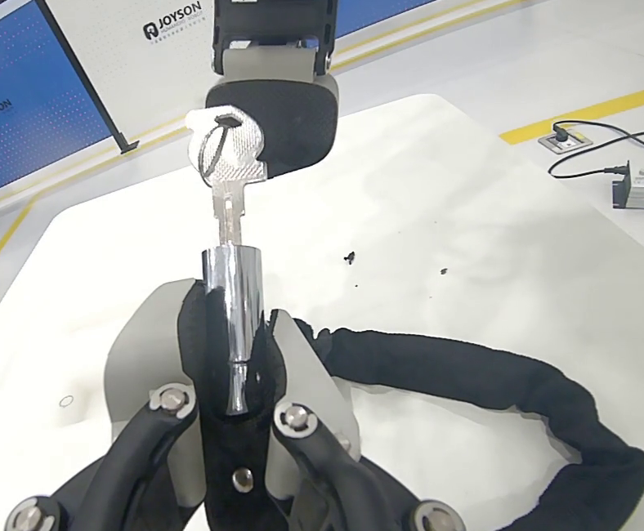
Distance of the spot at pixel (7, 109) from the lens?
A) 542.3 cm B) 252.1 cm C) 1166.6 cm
B)

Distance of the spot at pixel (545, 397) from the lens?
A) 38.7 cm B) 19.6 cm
B)

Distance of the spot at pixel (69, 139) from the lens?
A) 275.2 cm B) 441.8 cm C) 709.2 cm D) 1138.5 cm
A)

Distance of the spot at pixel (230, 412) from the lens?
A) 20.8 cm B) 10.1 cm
B)

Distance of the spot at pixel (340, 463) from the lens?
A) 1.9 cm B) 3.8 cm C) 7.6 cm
C)

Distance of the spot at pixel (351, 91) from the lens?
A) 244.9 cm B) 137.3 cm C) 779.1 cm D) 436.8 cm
A)

